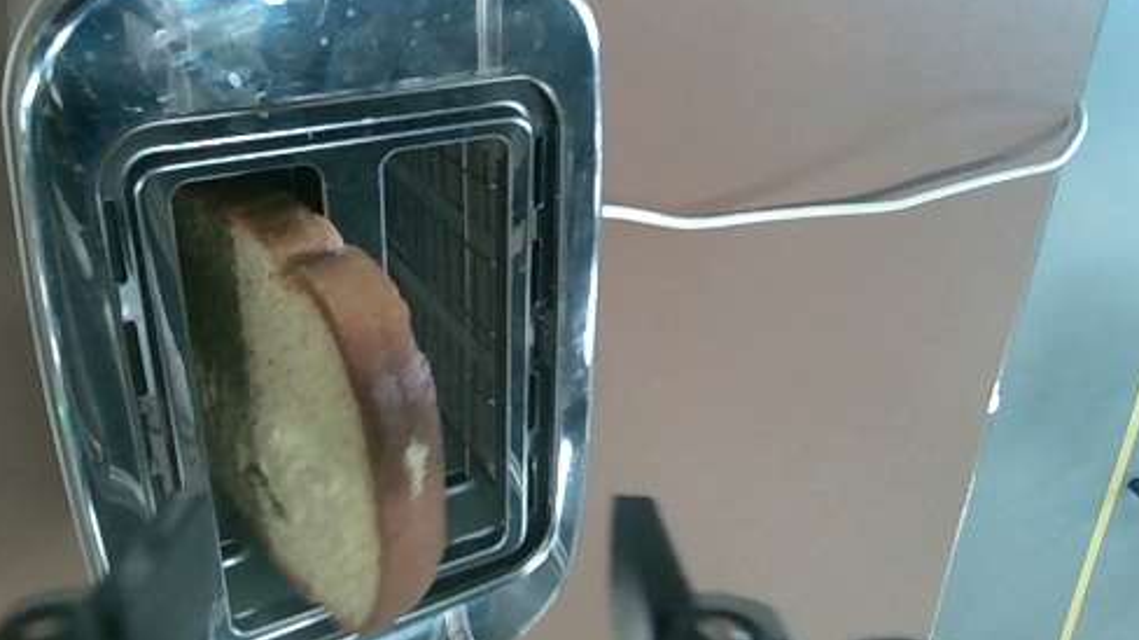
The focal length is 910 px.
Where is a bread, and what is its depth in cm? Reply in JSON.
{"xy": [311, 365], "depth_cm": 20.1}
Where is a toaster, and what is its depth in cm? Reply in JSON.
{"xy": [383, 61], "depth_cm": 22.0}
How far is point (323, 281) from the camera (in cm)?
20.2
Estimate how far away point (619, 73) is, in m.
0.47
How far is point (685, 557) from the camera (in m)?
0.63
